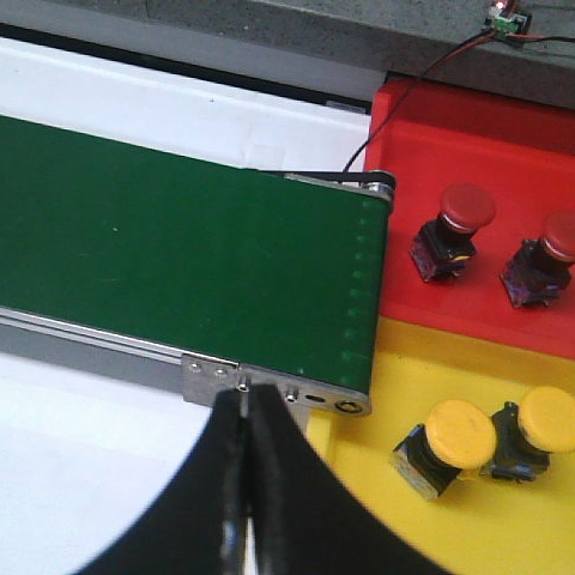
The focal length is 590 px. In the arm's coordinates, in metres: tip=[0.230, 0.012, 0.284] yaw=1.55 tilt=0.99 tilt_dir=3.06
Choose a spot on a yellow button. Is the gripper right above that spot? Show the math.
Yellow button: pixel (552, 419)
Spot straight below the gripper: below the image
Error right in the image ≈ 0.181 m
Error up in the image ≈ 0.083 m
Image right, in the arm's axes = (cos(yaw), sin(yaw)) = (cos(1.55), sin(1.55)) = (0.021, 1.000)
Image up, in the arm's axes = (-sin(yaw), cos(yaw)) = (-1.000, 0.021)
Move = error right × image right + error up × image up = 0.181 × (0.021, 1.000) + 0.083 × (-1.000, 0.021) = (-0.079, 0.183) m
Goal = tip + move = (0.230, 0.012) + (-0.079, 0.183) = (0.151, 0.195) m
Distance to move = √((-0.079)² + 0.183²) = 0.199 m
Lined up (within 0.02 m)? 0.199 ≥ 0.02, so no
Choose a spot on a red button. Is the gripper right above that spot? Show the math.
Red button: pixel (467, 206)
Spot straight below the gripper: below the image
Error right in the image ≈ 0.166 m
Error up in the image ≈ 0.233 m
Image right, in the arm's axes = (cos(yaw), sin(yaw)) = (cos(1.55), sin(1.55)) = (0.021, 1.000)
Image up, in the arm's axes = (-sin(yaw), cos(yaw)) = (-1.000, 0.021)
Move = error right × image right + error up × image up = 0.166 × (0.021, 1.000) + 0.233 × (-1.000, 0.021) = (-0.230, 0.171) m
Goal = tip + move = (0.230, 0.012) + (-0.230, 0.171) = (0.000, 0.183) m
Distance to move = √((-0.230)² + 0.171²) = 0.287 m
Lined up (within 0.02 m)? 0.287 ≥ 0.02, so no
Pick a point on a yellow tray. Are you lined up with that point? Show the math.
Yellow tray: pixel (563, 521)
Spot straight below the gripper: below the image
Error right in the image ≈ 0.215 m
Error up in the image ≈ 0.048 m
Image right, in the arm's axes = (cos(yaw), sin(yaw)) = (cos(1.55), sin(1.55)) = (0.021, 1.000)
Image up, in the arm's axes = (-sin(yaw), cos(yaw)) = (-1.000, 0.021)
Move = error right × image right + error up × image up = 0.215 × (0.021, 1.000) + 0.048 × (-1.000, 0.021) = (-0.043, 0.216) m
Goal = tip + move = (0.230, 0.012) + (-0.043, 0.216) = (0.187, 0.228) m
Distance to move = √((-0.043)² + 0.216²) = 0.220 m
Lined up (within 0.02 m)? 0.220 ≥ 0.02, so no
